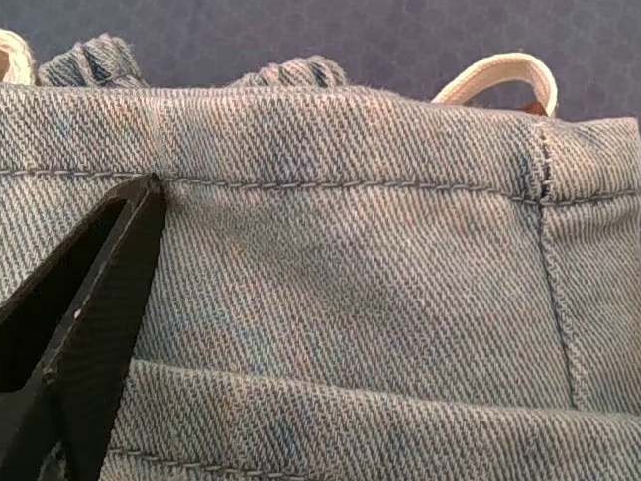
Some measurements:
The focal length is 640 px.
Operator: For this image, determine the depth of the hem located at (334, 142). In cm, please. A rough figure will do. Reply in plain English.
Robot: The camera is separated from the hem located at (334, 142) by 10 centimeters.
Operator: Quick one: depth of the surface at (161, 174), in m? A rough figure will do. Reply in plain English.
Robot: Measured from the camera, the surface at (161, 174) is 0.11 meters away.
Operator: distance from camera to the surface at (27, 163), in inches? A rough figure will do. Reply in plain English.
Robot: Relative to the camera, the surface at (27, 163) sits at a depth of 4 inches.
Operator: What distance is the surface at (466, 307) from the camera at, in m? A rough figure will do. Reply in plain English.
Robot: The camera is separated from the surface at (466, 307) by 0.10 meters.
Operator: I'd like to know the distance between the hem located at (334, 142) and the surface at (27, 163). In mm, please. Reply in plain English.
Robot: The distance from the hem located at (334, 142) to the surface at (27, 163) is 52 millimeters.
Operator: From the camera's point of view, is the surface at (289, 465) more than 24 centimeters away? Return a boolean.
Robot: false
